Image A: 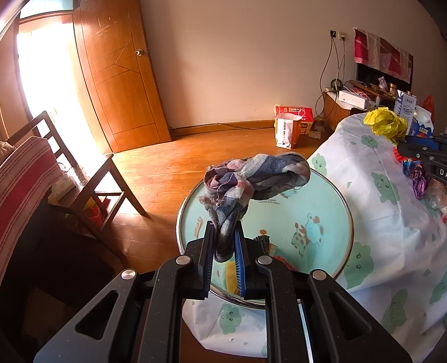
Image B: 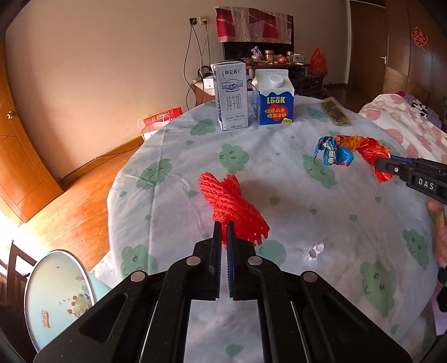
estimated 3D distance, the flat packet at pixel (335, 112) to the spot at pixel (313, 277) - 412 millimetres
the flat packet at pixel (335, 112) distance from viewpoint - 337 millimetres
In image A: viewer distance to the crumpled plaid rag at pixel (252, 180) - 115 millimetres
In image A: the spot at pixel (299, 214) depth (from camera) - 303 millimetres
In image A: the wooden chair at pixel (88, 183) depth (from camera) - 622 millimetres
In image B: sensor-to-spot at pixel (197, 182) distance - 241 millimetres
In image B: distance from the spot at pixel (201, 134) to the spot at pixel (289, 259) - 269 millimetres
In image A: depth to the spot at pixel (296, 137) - 1351 millimetres
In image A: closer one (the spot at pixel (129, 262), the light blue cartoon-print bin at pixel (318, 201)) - the light blue cartoon-print bin at pixel (318, 201)
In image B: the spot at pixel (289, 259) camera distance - 155 millimetres
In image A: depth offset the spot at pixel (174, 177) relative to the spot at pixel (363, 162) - 1078 millimetres
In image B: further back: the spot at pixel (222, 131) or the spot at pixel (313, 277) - the spot at pixel (222, 131)
